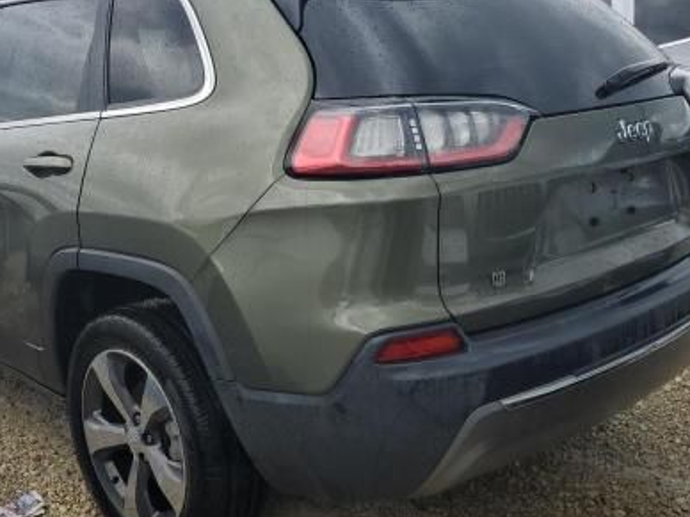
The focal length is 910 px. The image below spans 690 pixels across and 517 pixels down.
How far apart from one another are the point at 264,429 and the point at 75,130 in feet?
3.59

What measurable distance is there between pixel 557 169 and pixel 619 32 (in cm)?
74

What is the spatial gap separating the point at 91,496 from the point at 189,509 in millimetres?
633

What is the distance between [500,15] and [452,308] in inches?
32.0

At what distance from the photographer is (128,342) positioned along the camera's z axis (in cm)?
248

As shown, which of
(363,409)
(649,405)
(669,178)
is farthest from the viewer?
(649,405)

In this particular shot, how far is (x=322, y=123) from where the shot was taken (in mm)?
2049

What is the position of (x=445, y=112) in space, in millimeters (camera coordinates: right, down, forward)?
(221, -322, 2055)

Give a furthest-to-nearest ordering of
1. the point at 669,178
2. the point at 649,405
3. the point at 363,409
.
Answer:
the point at 649,405 > the point at 669,178 > the point at 363,409

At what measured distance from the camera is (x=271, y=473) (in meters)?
2.25

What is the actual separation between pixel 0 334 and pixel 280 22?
5.32 feet

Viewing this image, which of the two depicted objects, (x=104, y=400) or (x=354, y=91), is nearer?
(x=354, y=91)

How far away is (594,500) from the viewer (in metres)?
2.99

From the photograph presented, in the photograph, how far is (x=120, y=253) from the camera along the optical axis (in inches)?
96.1

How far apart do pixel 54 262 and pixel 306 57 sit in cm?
106

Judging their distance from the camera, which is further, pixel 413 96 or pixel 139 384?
pixel 139 384

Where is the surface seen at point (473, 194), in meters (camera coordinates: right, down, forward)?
(0.28, -0.14, 2.04)

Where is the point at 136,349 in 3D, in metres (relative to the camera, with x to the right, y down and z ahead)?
(-0.57, 0.25, 2.47)

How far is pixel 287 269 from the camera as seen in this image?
2053 millimetres

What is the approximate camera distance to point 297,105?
6.88 ft

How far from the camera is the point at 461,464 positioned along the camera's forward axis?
2107mm

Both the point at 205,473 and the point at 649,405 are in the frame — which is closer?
the point at 205,473

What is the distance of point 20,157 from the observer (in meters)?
2.81
